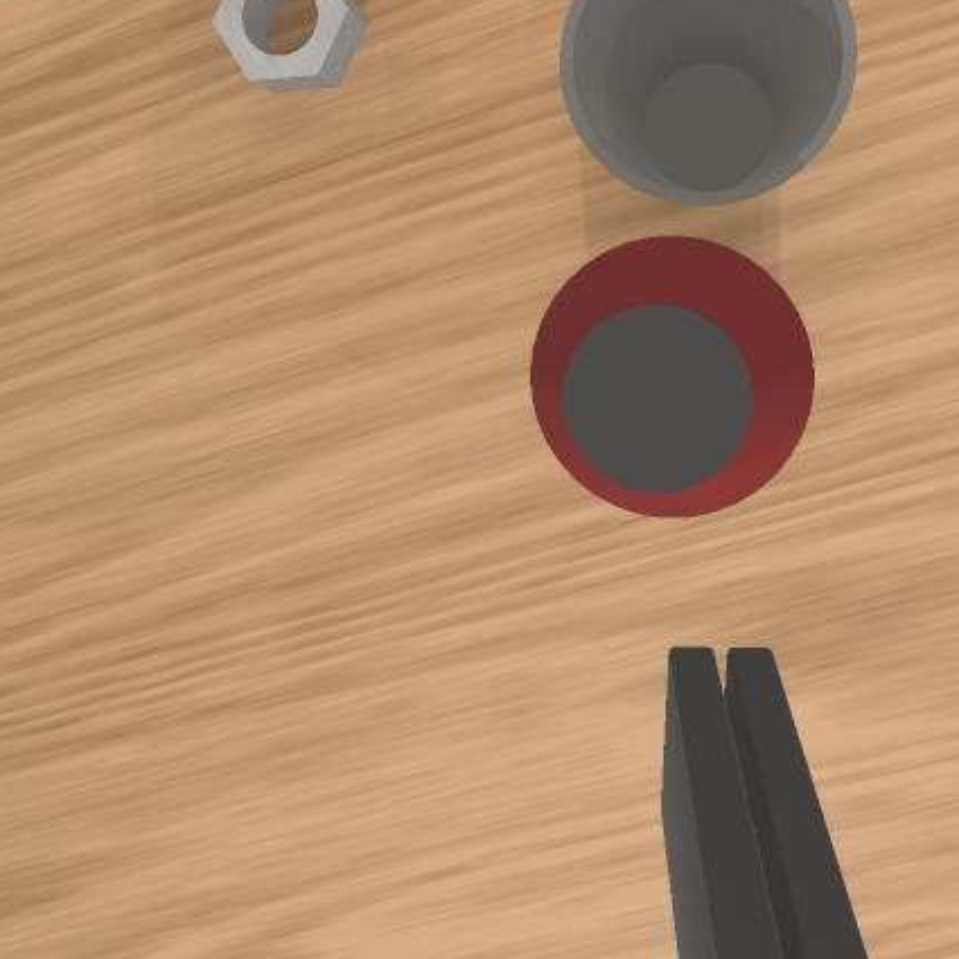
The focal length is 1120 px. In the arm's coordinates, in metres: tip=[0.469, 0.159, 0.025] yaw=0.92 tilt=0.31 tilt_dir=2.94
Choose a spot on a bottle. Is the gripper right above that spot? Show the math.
Bottle: pixel (671, 377)
Going straight down, the gripper lands at: (714, 489)
Offset right in the picture: about -0.007 m
Offset up in the picture: about 0.024 m
Picture right, in the arm's axes = (cos(yaw), sin(yaw)) = (cos(0.92), sin(0.92)) = (0.606, 0.796)
Picture up, in the arm's axes = (-sin(yaw), cos(yaw)) = (-0.796, 0.606)
Move = offset right * picture right + offset up * picture up = -0.007 * (0.606, 0.796) + 0.024 * (-0.796, 0.606) = (-0.023, 0.009) m
Target = tip + move = (0.469, 0.159) + (-0.023, 0.009) = (0.446, 0.168) m
Distance to move = sqrt((-0.023)^2 + 0.009^2) = 0.025 m
Lined up (within 0.02 m)? 0.025 >= 0.02, so no
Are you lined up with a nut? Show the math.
Nut: pixel (258, 5)
Going straight down, the gripper lands at: (714, 489)
Offset right in the picture: about -0.146 m
Offset up in the picture: about 0.129 m
Picture right, in the arm's axes = (cos(yaw), sin(yaw)) = (cos(0.92), sin(0.92)) = (0.606, 0.796)
Picture up, in the arm's axes = (-sin(yaw), cos(yaw)) = (-0.796, 0.606)
Move = offset right * picture right + offset up * picture up = -0.146 * (0.606, 0.796) + 0.129 * (-0.796, 0.606) = (-0.191, -0.038) m
Target = tip + move = (0.469, 0.159) + (-0.191, -0.038) = (0.278, 0.121) m
Distance to move = sqrt((-0.191)^2 + (-0.038)^2) = 0.195 m
Lined up (within 0.02 m)? 0.195 >= 0.02, so no
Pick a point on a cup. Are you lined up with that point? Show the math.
Cup: pixel (707, 57)
Going straight down, the gripper lands at: (714, 489)
Offset right in the picture: about -0.004 m
Offset up in the picture: about 0.110 m
Picture right, in the arm's axes = (cos(yaw), sin(yaw)) = (cos(0.92), sin(0.92)) = (0.606, 0.796)
Picture up, in the arm's axes = (-sin(yaw), cos(yaw)) = (-0.796, 0.606)
Move = offset right * picture right + offset up * picture up = -0.004 * (0.606, 0.796) + 0.110 * (-0.796, 0.606) = (-0.090, 0.063) m
Target = tip + move = (0.469, 0.159) + (-0.090, 0.063) = (0.379, 0.222) m
Distance to move = sqrt((-0.090)^2 + 0.063^2) = 0.110 m
Lined up (within 0.02 m)? 0.110 >= 0.02, so no
